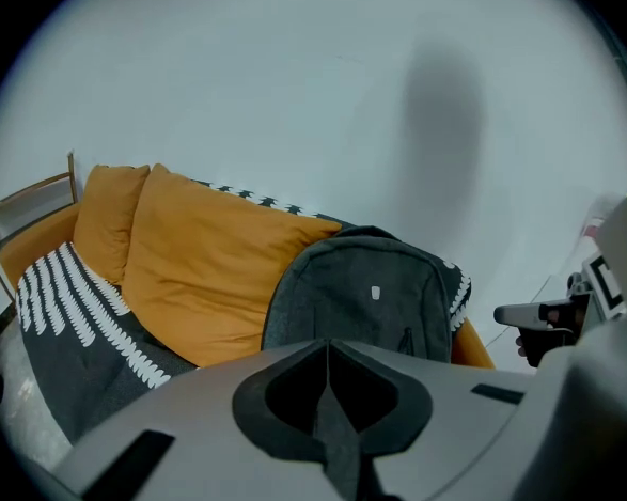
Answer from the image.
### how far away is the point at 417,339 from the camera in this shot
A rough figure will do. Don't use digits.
twenty-three centimetres

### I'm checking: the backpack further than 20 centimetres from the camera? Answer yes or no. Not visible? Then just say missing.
yes

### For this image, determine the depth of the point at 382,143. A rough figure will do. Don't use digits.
twenty-nine centimetres

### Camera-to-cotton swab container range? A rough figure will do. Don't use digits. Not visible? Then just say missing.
missing

